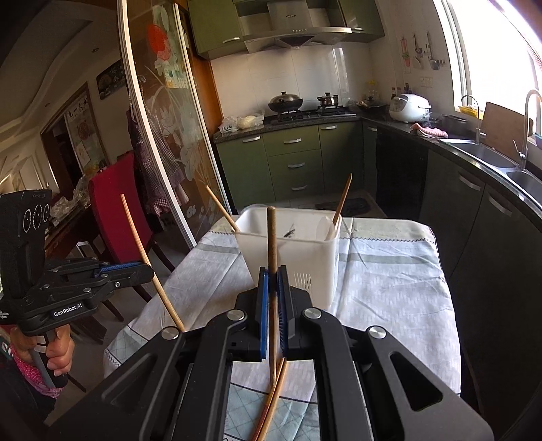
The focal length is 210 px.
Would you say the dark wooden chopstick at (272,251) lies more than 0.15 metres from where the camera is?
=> Nope.
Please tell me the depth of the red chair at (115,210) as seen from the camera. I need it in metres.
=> 0.865 metres.
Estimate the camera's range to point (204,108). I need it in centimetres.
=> 152.8 centimetres.
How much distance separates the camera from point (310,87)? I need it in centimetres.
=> 180.8 centimetres.
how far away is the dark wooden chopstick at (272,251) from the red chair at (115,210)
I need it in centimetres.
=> 109.6 centimetres.
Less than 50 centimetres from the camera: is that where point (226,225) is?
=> Nope.
